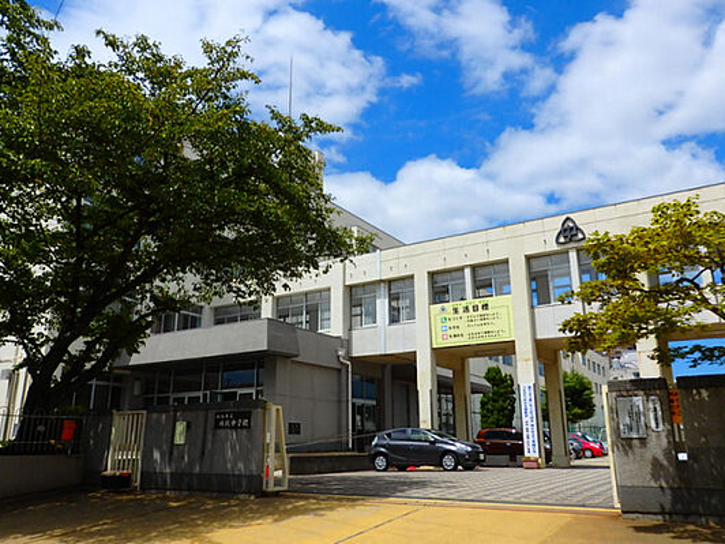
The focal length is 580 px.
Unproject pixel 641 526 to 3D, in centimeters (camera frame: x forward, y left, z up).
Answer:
(794, -378, -346)

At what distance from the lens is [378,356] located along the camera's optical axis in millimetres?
27433

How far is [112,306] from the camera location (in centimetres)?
2533

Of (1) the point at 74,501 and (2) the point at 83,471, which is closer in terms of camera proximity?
(1) the point at 74,501

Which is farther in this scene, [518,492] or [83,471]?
[83,471]

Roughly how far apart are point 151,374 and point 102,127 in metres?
19.3

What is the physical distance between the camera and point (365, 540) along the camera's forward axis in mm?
7521

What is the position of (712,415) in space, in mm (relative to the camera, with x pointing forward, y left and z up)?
(8152, -4860, -1990)

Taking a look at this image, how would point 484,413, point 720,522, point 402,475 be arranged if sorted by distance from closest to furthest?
1. point 720,522
2. point 402,475
3. point 484,413

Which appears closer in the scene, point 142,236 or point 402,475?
point 142,236

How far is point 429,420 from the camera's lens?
82.3 ft

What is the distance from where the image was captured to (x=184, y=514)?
998cm

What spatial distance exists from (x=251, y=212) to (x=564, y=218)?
15.6 m

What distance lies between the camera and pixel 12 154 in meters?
9.11

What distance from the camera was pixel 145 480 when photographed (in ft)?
43.2

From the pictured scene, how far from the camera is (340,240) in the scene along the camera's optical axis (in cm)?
1435

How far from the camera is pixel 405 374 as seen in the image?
30.9 m

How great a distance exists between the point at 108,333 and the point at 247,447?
5.19m

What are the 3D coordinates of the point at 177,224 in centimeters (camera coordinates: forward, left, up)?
(1210, 386, 100)

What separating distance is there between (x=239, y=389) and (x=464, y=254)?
11.3 metres

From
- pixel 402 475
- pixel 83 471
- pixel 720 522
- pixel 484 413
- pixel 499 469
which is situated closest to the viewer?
pixel 720 522

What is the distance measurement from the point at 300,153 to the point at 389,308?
14370mm

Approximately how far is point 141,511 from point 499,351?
63.5 feet
